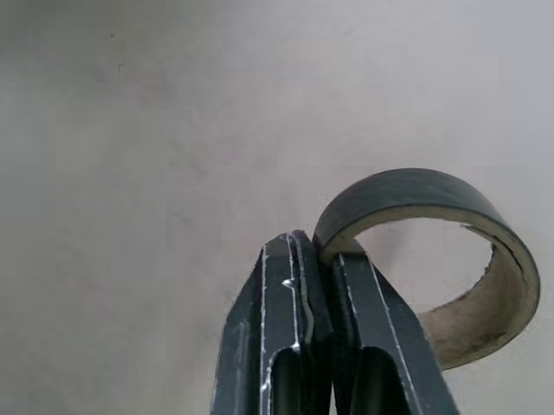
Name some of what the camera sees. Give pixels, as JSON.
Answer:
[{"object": "small dark tape roll", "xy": [432, 260]}]

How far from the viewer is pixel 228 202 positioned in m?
0.124

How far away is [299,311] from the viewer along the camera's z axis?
2.48 inches

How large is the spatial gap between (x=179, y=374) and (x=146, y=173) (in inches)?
2.78

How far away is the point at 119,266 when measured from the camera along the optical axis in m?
0.118

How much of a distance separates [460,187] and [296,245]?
3.8cm

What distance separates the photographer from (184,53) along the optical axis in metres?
0.135

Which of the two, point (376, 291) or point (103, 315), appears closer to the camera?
point (376, 291)

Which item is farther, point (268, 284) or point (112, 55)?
point (112, 55)

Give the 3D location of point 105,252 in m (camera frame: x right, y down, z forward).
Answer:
(-0.059, 0.015, 0.118)

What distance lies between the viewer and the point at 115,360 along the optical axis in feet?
0.362

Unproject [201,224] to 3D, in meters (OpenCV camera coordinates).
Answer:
(-0.026, 0.006, 0.122)

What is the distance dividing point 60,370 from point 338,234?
0.334 ft

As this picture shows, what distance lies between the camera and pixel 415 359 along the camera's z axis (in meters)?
0.056

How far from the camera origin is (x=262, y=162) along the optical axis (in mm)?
128

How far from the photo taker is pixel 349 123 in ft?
0.432

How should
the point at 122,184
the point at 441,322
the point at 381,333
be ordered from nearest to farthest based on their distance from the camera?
the point at 381,333, the point at 441,322, the point at 122,184

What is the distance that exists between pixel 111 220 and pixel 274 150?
6.5 cm
